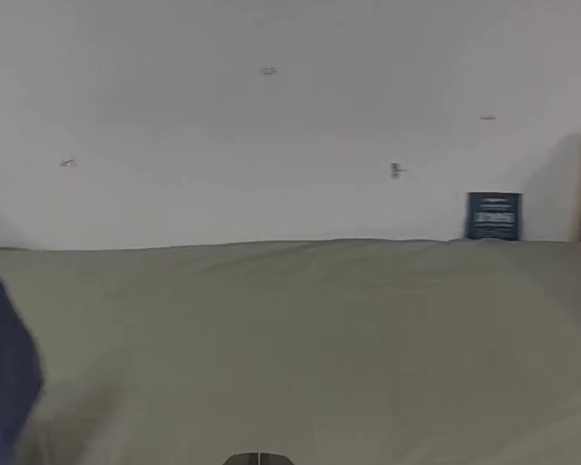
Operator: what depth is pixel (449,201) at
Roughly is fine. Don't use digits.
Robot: forty-five inches
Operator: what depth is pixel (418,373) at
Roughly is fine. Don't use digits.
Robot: twenty inches
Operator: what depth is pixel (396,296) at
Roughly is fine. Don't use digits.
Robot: twenty-nine inches
